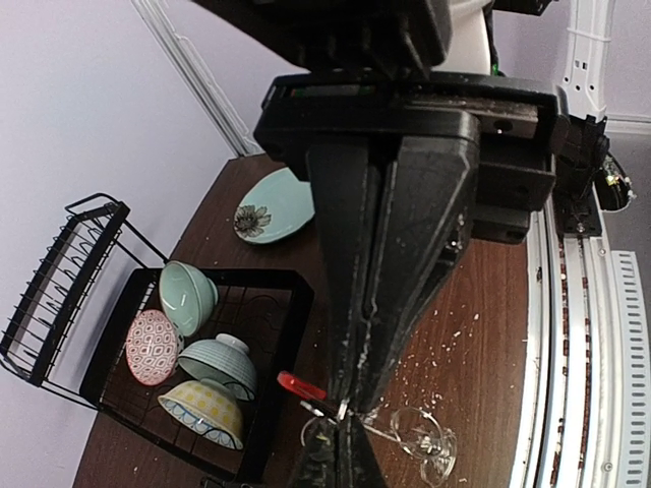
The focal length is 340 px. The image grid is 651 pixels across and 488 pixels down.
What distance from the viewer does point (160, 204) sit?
68.9 centimetres

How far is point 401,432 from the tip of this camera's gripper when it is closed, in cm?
30.5

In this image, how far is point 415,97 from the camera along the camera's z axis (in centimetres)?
8.9

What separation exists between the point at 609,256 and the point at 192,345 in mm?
558

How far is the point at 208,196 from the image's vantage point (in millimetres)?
792

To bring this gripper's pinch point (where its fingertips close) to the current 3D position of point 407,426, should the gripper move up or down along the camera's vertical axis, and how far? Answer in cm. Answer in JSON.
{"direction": "down", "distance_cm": 14.4}

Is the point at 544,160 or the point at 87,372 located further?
the point at 87,372

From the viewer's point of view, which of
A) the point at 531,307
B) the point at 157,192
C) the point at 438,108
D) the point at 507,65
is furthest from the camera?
the point at 157,192

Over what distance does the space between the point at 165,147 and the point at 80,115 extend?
220 mm

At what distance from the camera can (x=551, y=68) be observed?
1.496ft

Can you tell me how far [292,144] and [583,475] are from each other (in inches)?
15.91

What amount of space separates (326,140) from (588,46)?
0.389 metres

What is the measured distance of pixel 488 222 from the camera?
120 mm

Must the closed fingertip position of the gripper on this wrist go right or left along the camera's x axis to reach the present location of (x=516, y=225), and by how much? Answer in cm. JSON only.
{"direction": "right", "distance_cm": 6.7}

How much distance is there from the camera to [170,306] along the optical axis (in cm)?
52.0

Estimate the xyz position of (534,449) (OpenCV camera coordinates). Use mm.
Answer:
(213, 209, 282)

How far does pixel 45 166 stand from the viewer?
1.450ft

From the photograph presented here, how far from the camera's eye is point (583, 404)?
285 mm

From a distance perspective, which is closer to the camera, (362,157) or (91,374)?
(362,157)

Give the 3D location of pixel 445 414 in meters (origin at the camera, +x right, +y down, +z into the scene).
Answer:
(0.123, 0.181, 0.344)

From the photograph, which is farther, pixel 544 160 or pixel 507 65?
pixel 507 65

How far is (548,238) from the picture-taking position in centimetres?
41.8

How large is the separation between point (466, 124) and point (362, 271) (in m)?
0.048

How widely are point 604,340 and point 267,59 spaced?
78.4cm

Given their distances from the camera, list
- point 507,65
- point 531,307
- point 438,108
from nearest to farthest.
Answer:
point 438,108 < point 531,307 < point 507,65

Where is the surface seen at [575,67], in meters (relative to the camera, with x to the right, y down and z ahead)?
(0.279, -0.217, 0.290)

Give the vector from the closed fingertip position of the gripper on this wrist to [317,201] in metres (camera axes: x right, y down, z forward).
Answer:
(-0.006, -0.067, 0.002)
